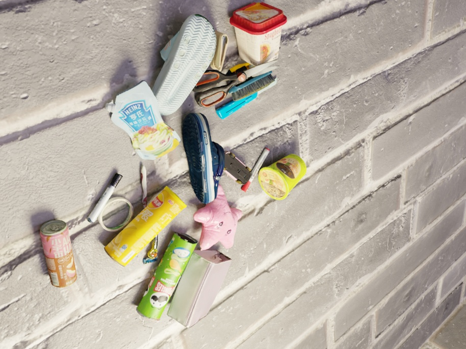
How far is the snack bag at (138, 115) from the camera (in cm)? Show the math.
Edges: (123, 92), (162, 156)
True size across the line of sight ≈ 17.0 cm
Apparent size = sqrt((162 - 123)^2 + (156 - 92)^2) = 75 px
Focal length ≈ 470 px
Distance = focal length * true size / apparent size = 470 * 17.0 / 75 = 106.5 cm
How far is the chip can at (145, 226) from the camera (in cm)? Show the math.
Edges: (112, 258), (177, 195)
True size across the line of sight ≈ 22.0 cm
Apparent size = sqrt((177 - 112)^2 + (258 - 195)^2) = 91 px
Distance = focal length * true size / apparent size = 470 * 22.0 / 91 = 113.6 cm
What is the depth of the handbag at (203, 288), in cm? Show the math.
Edges: (217, 250), (180, 323)
True size across the line of sight ≈ 23.3 cm
Apparent size = sqrt((217 - 180)^2 + (323 - 250)^2) = 82 px
Distance = focal length * true size / apparent size = 470 * 23.3 / 82 = 133.5 cm
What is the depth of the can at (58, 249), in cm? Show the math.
Edges: (51, 220), (65, 286)
True size across the line of sight ≈ 14.9 cm
Apparent size = sqrt((65 - 51)^2 + (286 - 220)^2) = 67 px
Distance = focal length * true size / apparent size = 470 * 14.9 / 67 = 104.5 cm
